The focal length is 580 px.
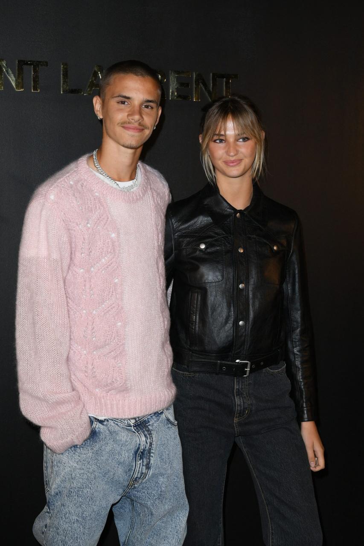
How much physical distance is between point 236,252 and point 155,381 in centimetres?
55

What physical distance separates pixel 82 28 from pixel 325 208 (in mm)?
1361

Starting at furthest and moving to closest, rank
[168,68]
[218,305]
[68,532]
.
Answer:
[168,68] > [218,305] > [68,532]

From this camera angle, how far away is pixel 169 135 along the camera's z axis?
2.58m

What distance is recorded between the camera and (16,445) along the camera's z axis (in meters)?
2.58

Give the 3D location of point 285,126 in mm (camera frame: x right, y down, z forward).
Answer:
(477, -676, 2695)

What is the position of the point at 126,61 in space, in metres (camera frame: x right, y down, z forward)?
(-0.18, -0.71, 1.96)

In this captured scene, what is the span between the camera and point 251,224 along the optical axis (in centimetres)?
215

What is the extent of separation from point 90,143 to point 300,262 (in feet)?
3.34

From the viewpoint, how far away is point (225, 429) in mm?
2033

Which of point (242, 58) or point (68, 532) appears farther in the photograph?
point (242, 58)

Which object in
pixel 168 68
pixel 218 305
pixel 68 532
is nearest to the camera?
pixel 68 532

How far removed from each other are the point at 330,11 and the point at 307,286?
4.39 feet

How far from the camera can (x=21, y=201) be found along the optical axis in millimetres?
2447

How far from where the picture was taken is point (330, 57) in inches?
107

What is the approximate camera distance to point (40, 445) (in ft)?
8.54

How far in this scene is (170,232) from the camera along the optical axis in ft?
7.04

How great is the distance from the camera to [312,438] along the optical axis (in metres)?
2.22

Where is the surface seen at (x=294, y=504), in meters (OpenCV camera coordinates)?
(0.39, 0.80, 2.02)

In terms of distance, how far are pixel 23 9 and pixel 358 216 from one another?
176 centimetres

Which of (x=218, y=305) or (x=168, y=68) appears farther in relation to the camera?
(x=168, y=68)

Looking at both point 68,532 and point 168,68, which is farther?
point 168,68

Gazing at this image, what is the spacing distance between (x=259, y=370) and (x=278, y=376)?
89mm
